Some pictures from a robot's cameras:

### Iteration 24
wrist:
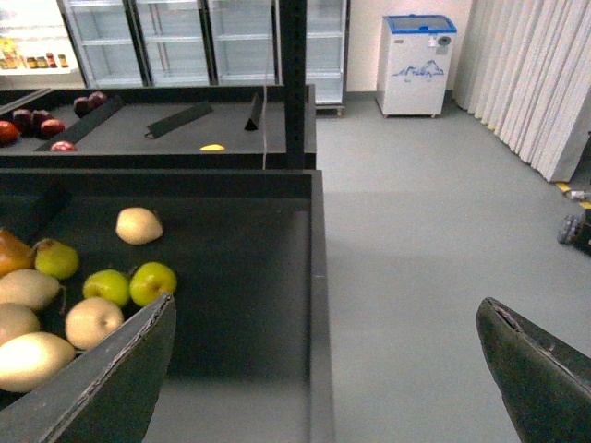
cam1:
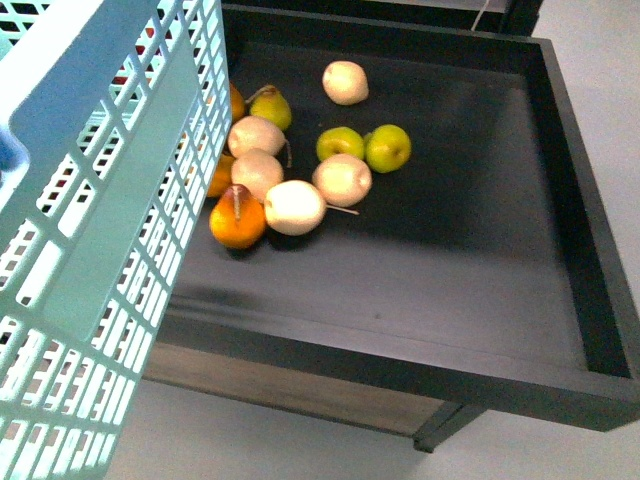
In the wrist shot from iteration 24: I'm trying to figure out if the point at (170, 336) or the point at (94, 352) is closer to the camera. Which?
It looks like the point at (94, 352) is nearer.


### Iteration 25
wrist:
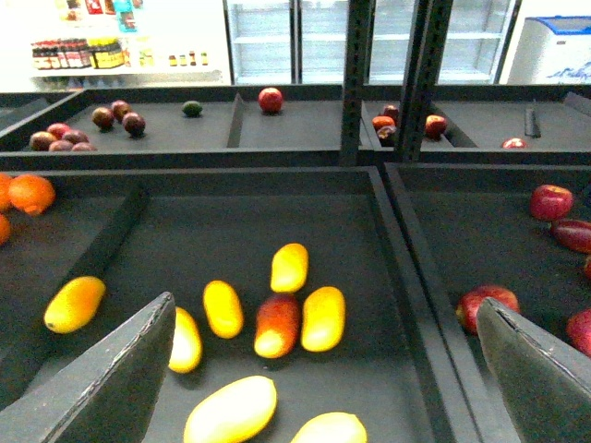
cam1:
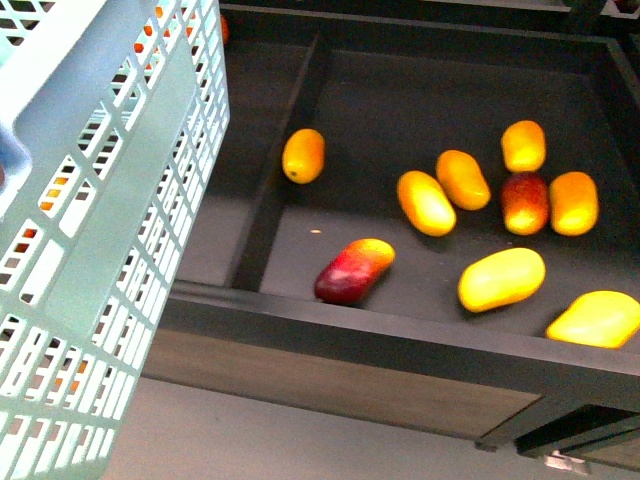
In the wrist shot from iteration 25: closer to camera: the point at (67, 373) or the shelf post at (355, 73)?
That would be the point at (67, 373).

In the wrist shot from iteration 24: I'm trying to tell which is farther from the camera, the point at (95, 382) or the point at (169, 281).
That would be the point at (169, 281).

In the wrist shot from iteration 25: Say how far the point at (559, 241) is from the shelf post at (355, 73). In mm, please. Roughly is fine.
Approximately 568 millimeters.

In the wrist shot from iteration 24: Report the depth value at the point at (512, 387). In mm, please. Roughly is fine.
I'd estimate 85 millimeters.

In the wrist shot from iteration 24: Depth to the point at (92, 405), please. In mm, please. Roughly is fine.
About 65 millimeters.

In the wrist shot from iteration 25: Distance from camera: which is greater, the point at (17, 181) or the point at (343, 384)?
The point at (17, 181).

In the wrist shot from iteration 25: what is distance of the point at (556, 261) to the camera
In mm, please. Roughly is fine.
The point at (556, 261) sits about 735 millimeters away.

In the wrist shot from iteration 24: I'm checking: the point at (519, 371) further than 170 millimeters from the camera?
Nope.

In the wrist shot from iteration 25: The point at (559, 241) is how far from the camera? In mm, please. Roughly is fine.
Maybe 779 millimeters.

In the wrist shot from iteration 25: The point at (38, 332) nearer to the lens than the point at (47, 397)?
Nope.

